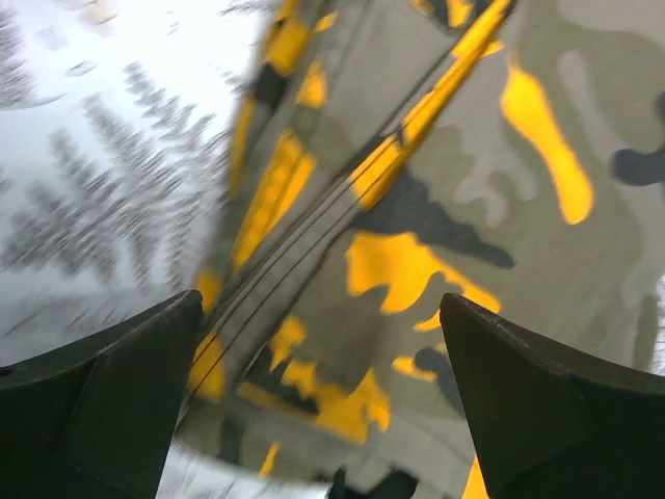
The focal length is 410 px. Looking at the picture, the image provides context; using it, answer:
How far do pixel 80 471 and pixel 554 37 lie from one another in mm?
213

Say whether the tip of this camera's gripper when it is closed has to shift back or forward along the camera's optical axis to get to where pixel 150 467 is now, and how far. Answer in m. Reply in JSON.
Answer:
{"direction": "back", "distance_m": 0.042}

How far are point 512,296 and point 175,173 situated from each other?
16.2 centimetres

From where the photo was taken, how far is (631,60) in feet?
0.61

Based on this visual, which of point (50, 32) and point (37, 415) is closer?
point (37, 415)

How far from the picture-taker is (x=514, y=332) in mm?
103

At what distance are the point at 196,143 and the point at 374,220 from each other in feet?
0.26

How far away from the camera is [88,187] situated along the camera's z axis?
15.5 centimetres

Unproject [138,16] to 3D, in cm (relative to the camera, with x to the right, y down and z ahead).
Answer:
(-6.9, -8.8, 14.9)

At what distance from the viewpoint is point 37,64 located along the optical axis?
0.14m

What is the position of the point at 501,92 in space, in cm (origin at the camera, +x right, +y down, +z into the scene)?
(7.0, -6.3, 15.9)

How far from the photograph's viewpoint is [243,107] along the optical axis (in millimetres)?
168

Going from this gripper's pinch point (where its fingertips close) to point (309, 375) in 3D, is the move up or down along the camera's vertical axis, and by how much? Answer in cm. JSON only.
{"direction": "down", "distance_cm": 3.0}

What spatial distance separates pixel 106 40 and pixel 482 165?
15.1cm

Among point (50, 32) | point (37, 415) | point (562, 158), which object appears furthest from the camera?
point (562, 158)

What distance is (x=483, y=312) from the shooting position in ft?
0.40

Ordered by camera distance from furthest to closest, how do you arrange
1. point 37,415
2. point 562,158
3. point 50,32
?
1. point 562,158
2. point 50,32
3. point 37,415

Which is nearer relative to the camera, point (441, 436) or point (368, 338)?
point (368, 338)

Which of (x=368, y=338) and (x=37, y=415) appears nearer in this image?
(x=37, y=415)

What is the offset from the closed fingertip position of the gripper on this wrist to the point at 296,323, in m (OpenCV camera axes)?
(-0.009, 0.009, 0.008)

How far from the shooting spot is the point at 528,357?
0.09m

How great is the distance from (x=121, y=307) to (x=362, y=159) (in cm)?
11.4

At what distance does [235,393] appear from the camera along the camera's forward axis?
0.514 ft

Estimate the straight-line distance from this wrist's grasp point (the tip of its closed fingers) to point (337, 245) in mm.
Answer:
23

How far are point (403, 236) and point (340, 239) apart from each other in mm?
26

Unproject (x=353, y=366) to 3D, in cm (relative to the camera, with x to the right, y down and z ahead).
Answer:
(1.2, 4.6, 16.6)

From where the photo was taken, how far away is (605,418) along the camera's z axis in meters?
0.06
